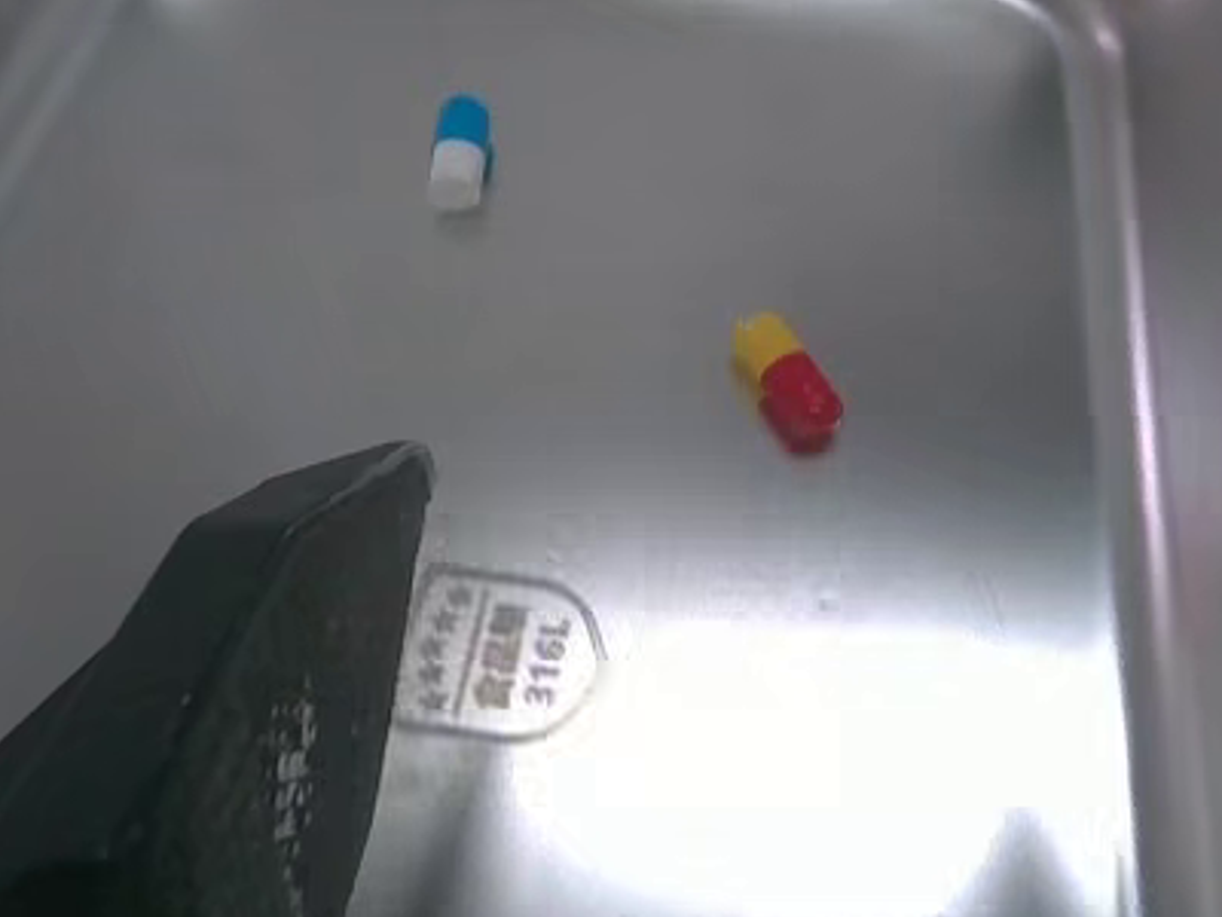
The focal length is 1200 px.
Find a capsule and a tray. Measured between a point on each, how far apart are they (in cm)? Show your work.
Capsule: pixel (798, 405), depth ~ 15.3 cm
Tray: pixel (921, 777), depth ~ 13.3 cm
Difference in the image plane ~ 4.3 cm
Depth difference = 15.3 - 13.3 = 2.0 cm
Total distance = sqrt(difference in the image plane**2 + depth difference**2) = sqrt(4.3**2 + 2.0**2) = 4.7 cm
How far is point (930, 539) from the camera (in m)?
0.150
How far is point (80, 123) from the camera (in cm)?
17.9
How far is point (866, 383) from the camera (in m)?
0.163
